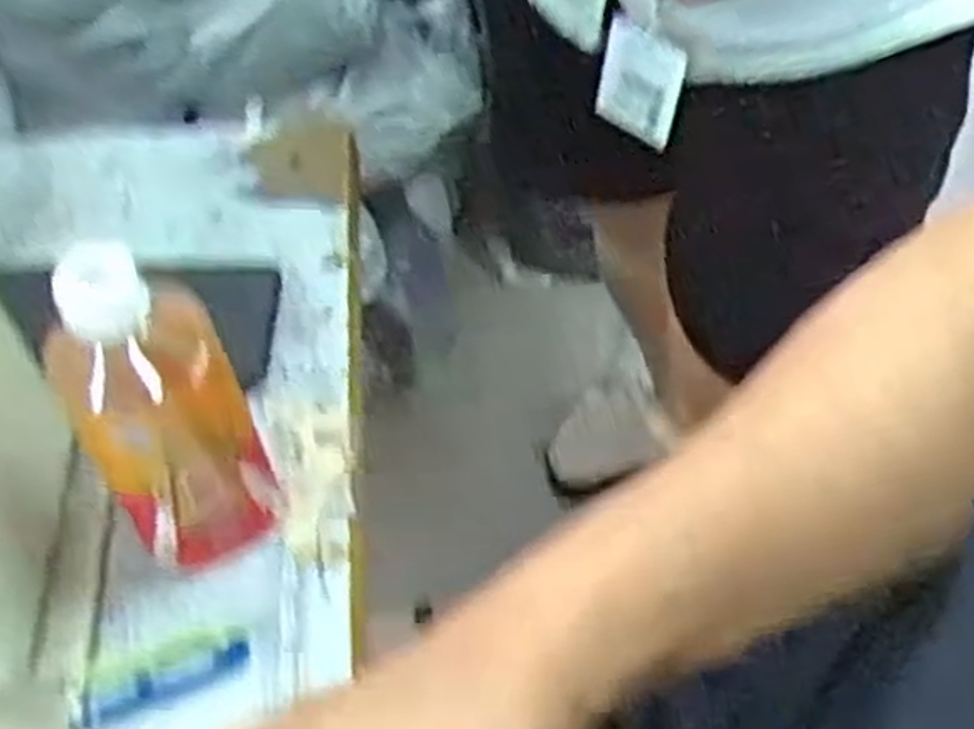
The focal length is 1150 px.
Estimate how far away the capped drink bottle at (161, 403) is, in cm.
48.7
